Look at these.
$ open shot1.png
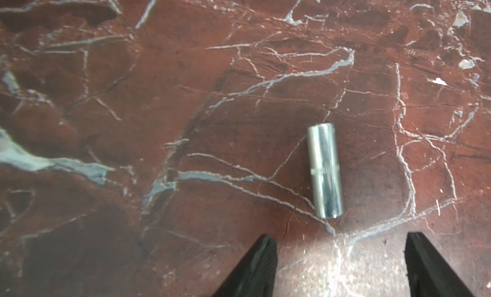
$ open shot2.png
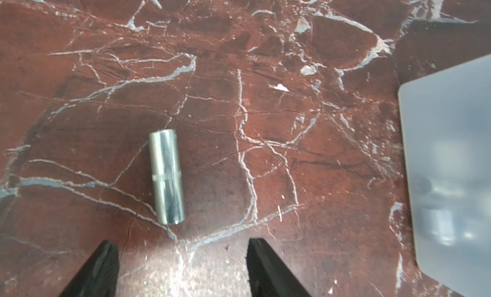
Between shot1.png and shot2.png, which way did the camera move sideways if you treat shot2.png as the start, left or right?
left
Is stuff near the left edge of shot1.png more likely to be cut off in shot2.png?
yes
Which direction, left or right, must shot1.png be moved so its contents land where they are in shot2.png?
left
